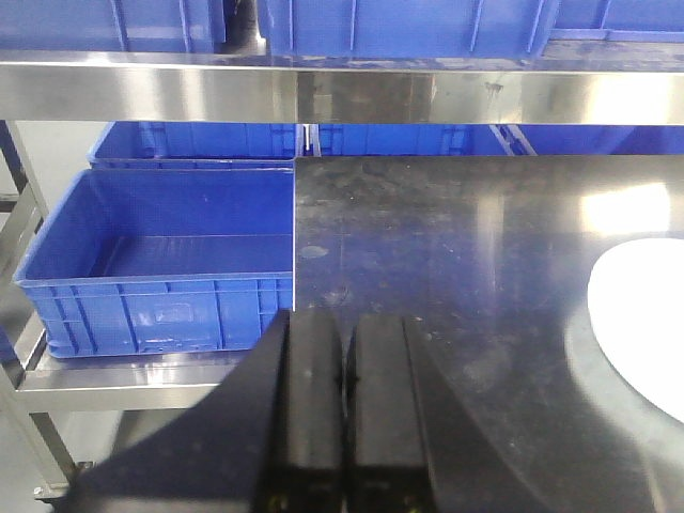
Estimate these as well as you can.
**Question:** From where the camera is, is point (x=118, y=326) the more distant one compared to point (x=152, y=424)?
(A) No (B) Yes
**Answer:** (A)

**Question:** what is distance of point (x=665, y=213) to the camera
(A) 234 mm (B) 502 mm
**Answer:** (B)

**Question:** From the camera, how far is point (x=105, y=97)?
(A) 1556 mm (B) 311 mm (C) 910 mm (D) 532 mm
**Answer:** (D)

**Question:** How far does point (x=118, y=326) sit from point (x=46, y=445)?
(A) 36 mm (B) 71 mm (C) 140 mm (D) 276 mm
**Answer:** (D)

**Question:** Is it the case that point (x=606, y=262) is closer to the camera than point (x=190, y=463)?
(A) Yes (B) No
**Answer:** (B)

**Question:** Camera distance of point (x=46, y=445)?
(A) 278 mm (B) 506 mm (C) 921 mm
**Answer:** (C)

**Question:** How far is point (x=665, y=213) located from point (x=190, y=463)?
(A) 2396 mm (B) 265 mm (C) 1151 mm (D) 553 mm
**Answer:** (D)

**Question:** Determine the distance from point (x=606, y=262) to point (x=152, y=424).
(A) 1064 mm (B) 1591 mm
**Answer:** (A)

